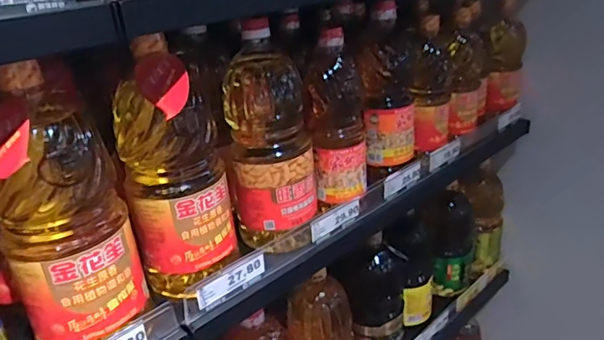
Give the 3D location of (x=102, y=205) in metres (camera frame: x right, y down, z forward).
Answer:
(-0.181, 0.032, 0.442)

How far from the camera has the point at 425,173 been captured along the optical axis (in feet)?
2.530

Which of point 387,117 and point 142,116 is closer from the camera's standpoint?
point 142,116

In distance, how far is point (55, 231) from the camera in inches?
16.37

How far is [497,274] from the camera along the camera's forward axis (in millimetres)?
1106

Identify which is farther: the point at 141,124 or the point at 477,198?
the point at 477,198

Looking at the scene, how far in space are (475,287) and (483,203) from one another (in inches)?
7.22

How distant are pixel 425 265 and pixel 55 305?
27.06 inches

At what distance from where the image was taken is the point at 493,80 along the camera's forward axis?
907 mm

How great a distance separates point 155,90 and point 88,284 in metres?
0.184

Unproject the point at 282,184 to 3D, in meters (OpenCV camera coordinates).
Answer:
(-0.023, 0.017, 0.571)

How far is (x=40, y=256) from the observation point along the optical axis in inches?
16.32

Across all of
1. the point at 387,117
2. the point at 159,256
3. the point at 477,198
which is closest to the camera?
the point at 159,256

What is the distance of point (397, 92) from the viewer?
717 millimetres

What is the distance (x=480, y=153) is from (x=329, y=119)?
1.607 ft

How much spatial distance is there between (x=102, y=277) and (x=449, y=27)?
0.637m

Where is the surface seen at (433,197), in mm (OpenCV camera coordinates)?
(252, 53, 930)

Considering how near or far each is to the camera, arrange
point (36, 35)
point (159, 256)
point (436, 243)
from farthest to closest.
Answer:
point (436, 243) → point (159, 256) → point (36, 35)

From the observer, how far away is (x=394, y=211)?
0.854 metres

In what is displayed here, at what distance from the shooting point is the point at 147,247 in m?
0.528

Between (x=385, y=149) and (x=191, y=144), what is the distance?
0.330 meters

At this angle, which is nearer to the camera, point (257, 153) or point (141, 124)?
point (141, 124)

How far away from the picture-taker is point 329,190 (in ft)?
2.152
